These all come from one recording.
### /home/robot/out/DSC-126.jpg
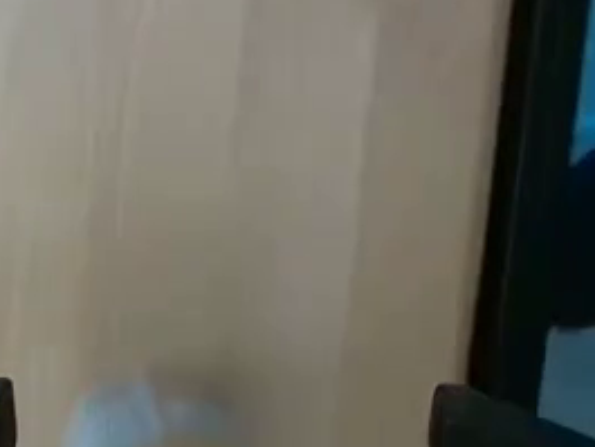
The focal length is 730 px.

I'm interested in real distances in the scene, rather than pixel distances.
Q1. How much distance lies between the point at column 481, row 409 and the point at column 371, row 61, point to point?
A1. 186 millimetres

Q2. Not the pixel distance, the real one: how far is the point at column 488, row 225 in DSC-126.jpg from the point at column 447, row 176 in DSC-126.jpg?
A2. 24 millimetres

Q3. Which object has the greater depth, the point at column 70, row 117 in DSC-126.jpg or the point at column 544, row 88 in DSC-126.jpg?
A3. the point at column 544, row 88 in DSC-126.jpg

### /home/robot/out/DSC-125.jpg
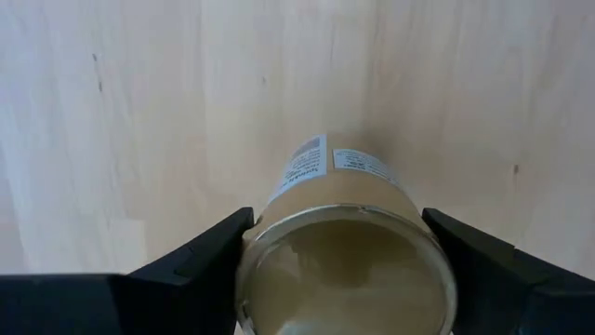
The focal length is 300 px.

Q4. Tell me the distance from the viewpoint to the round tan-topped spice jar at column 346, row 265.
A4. 79 millimetres

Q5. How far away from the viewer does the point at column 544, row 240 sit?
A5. 180 millimetres

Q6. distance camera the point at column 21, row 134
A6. 189 millimetres

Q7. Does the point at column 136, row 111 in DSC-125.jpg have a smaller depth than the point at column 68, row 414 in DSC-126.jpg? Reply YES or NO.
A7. YES

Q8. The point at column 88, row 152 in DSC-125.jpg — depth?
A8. 189 millimetres

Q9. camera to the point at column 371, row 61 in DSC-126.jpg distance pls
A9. 267 millimetres

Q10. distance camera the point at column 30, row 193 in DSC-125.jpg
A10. 200 millimetres

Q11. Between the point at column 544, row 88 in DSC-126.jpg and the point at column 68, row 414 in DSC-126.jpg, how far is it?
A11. 201 millimetres

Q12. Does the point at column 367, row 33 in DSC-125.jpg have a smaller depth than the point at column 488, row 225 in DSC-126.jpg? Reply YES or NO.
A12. YES

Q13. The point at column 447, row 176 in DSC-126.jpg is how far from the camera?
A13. 277 millimetres

